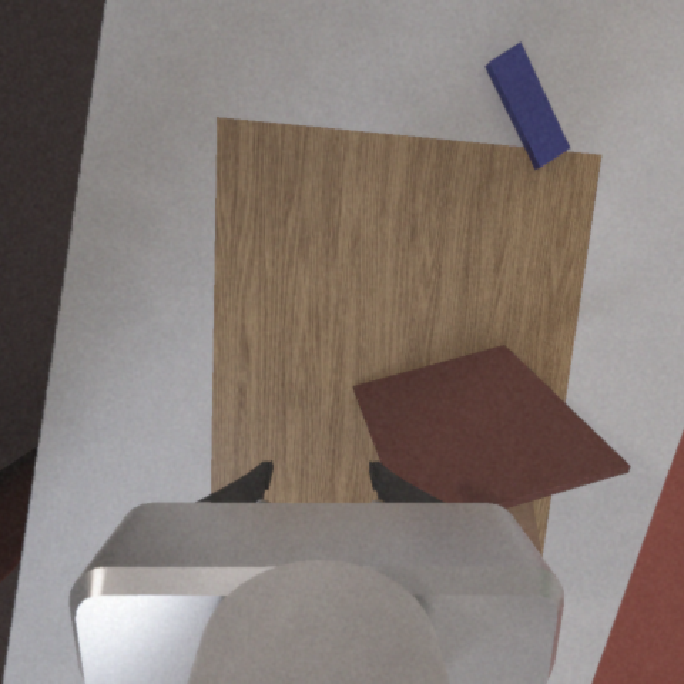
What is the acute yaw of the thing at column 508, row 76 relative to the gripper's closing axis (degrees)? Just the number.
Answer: 57
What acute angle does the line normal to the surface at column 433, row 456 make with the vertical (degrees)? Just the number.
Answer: 67
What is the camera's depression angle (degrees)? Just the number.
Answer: 79
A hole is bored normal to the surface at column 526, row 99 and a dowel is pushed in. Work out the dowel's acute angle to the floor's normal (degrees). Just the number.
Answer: 0
